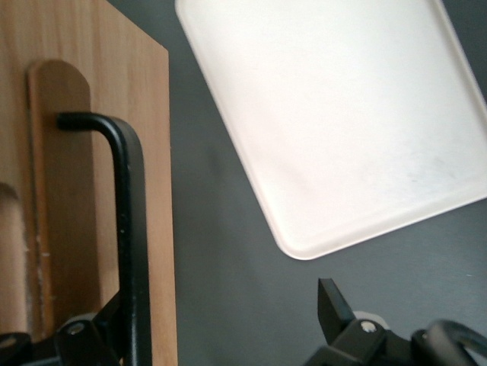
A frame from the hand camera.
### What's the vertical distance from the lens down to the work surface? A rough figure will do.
15 inches

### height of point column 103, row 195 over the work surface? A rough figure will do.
10 inches

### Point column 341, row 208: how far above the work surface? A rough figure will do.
0 inches

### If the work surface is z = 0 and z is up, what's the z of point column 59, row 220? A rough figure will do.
11 inches

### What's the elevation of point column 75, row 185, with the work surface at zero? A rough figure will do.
10 inches

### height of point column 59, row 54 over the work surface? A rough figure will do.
10 inches

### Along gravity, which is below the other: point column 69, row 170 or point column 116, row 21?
point column 116, row 21

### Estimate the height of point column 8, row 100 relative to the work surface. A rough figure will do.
11 inches

